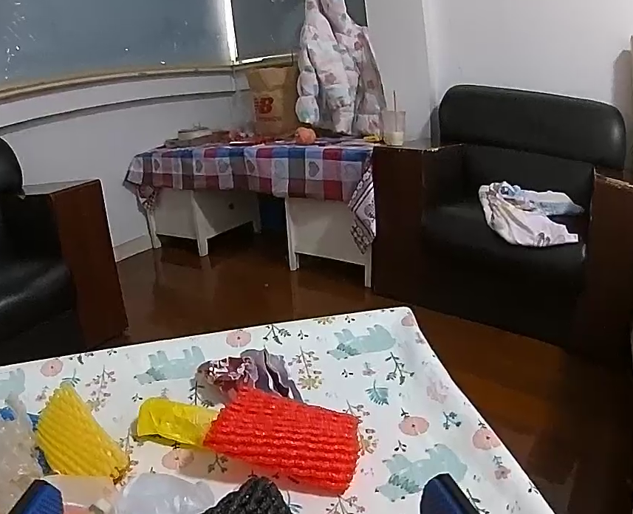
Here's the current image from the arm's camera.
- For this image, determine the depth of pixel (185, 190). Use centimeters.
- The depth is 209.2cm.
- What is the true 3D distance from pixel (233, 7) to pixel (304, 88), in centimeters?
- 116.8cm
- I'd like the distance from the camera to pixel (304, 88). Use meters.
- Pixel (304, 88) sits about 1.848m away.
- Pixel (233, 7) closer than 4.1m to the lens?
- Yes
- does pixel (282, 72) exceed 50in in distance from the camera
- Yes
